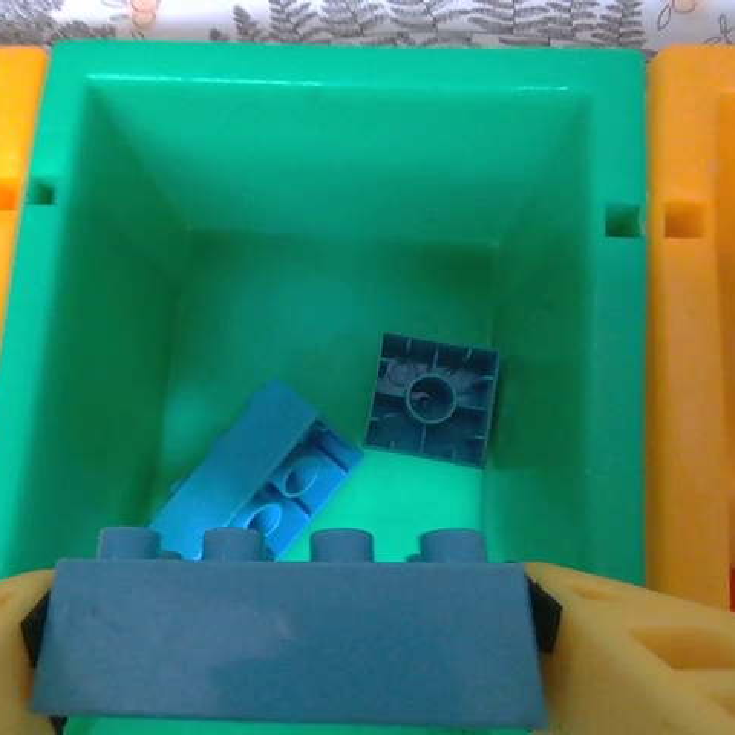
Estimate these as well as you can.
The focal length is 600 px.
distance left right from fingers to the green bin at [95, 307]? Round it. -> 4 centimetres to the left.
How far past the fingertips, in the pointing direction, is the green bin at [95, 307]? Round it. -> 6 centimetres.
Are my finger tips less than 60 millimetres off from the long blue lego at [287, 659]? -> Yes.
